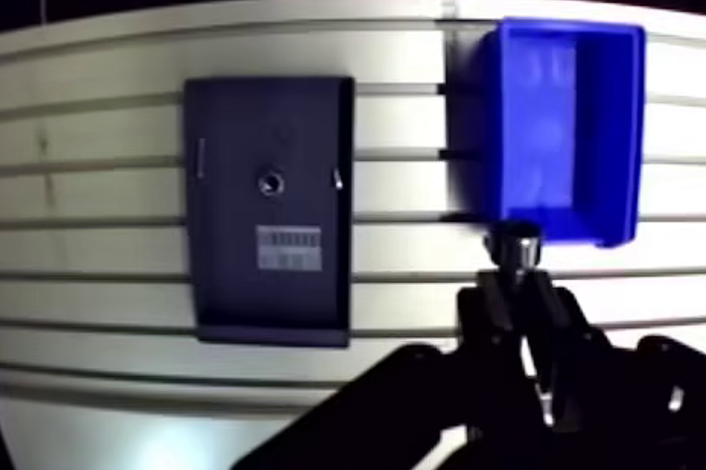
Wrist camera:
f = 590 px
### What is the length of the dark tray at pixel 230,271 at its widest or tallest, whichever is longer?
20.8 cm.

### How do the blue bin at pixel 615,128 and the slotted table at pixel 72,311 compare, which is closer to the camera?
The blue bin.

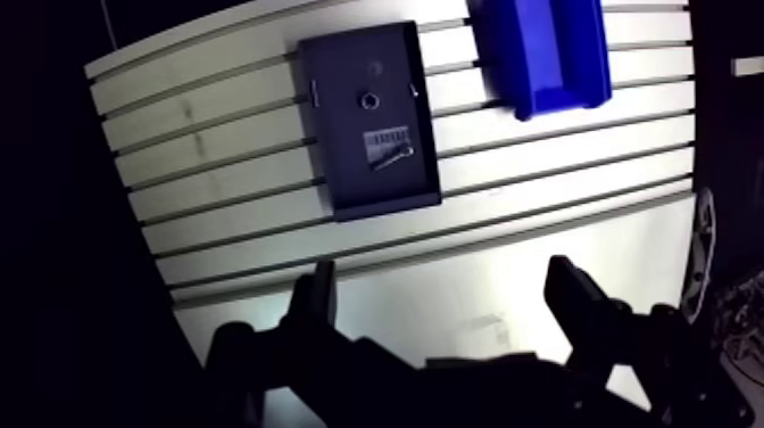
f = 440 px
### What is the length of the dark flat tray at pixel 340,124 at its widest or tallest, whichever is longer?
21.0 cm.

